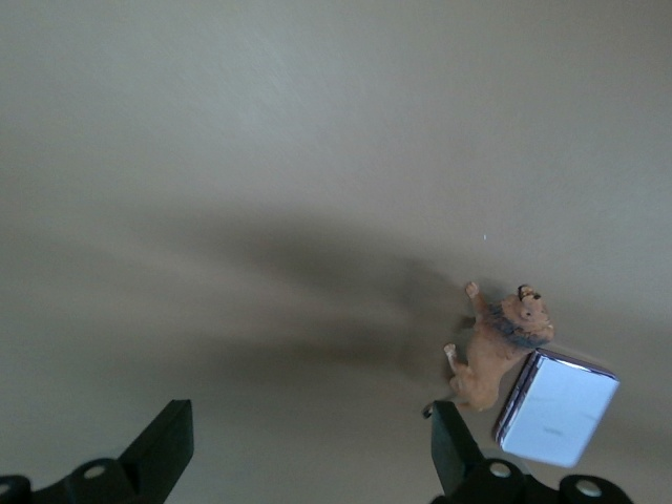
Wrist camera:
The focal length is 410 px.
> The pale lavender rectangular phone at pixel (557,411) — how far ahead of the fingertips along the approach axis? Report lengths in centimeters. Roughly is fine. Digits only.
15
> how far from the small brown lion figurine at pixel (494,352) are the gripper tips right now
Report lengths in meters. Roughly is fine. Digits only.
0.14
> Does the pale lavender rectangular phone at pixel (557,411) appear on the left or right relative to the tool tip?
right
